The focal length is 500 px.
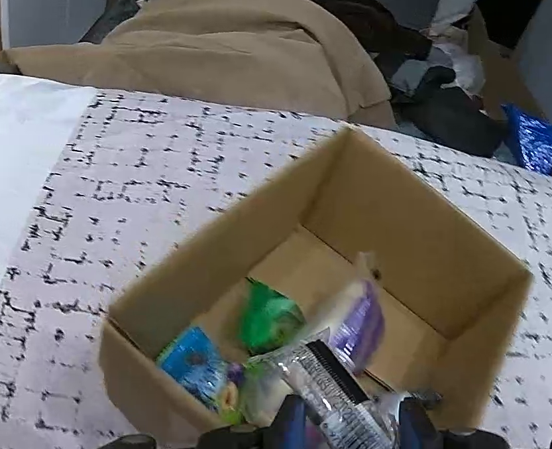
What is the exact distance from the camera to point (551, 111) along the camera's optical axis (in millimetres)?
1273

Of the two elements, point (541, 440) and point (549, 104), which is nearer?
point (541, 440)

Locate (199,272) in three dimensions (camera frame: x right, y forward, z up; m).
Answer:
(-0.039, 0.249, -0.024)

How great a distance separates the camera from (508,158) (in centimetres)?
118.5

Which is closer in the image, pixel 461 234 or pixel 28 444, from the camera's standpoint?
pixel 28 444

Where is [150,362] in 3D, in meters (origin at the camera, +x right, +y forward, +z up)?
(-0.049, 0.177, -0.050)

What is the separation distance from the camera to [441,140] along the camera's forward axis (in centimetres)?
130.0

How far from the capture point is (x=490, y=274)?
0.289 metres

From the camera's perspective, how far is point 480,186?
465 millimetres

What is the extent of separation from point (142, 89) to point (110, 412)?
42.2cm

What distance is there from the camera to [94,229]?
1.114 feet

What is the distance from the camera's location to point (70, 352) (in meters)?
0.272

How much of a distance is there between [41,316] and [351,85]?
703 millimetres

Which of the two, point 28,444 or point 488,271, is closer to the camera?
point 28,444

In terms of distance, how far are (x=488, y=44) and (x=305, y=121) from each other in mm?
1474

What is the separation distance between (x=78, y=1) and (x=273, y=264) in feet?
3.832

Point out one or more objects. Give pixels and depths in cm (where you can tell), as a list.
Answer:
- clear crinkly snack packet (342,412)
- cardboard box (425,253): 31.4 cm

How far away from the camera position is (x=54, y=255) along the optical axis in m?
0.318
